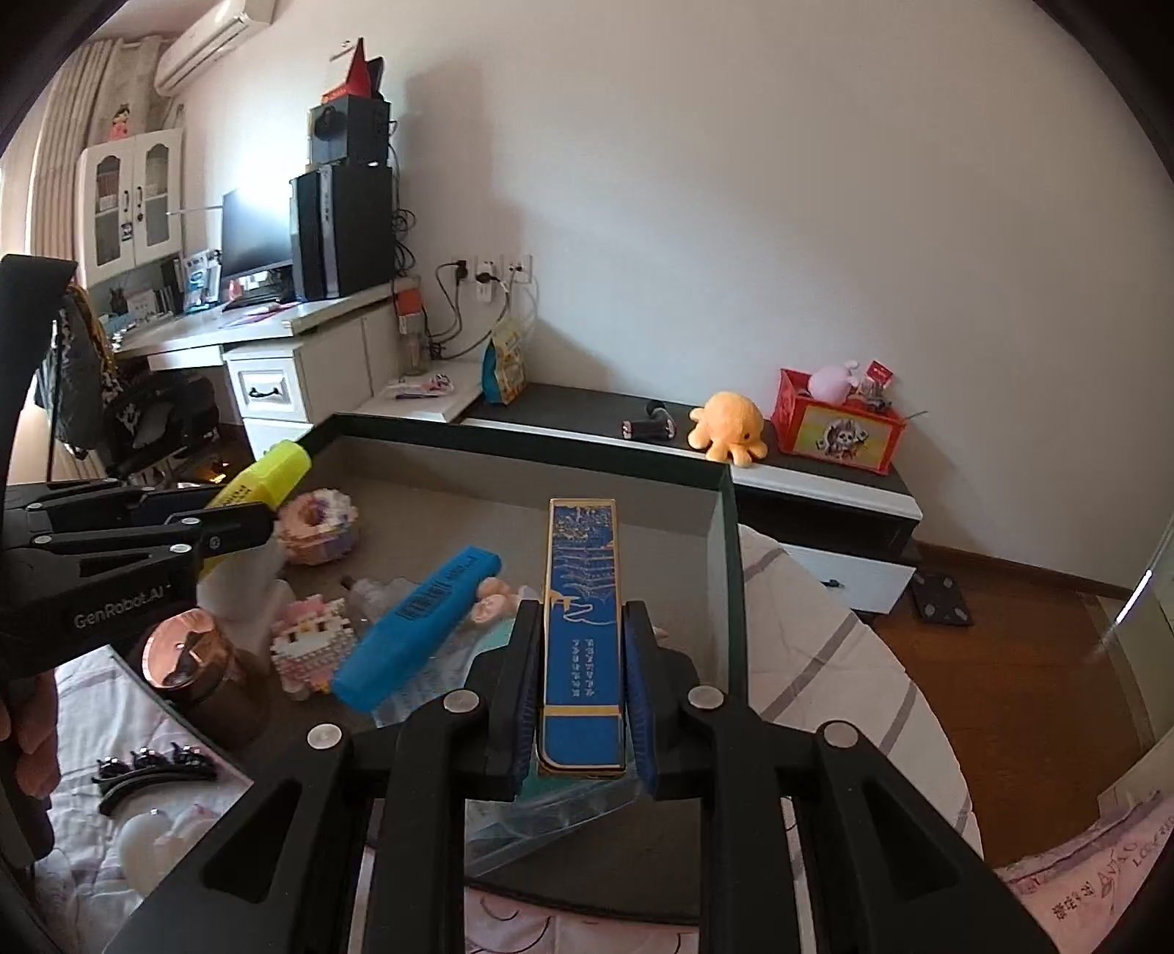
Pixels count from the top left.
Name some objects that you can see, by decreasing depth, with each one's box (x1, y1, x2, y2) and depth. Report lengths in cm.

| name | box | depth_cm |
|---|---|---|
| computer monitor | [221, 181, 293, 281] | 102.9 |
| red box | [771, 369, 906, 474] | 98.1 |
| orange octopus plush | [688, 392, 768, 467] | 97.2 |
| blue highlighter | [331, 547, 502, 712] | 15.5 |

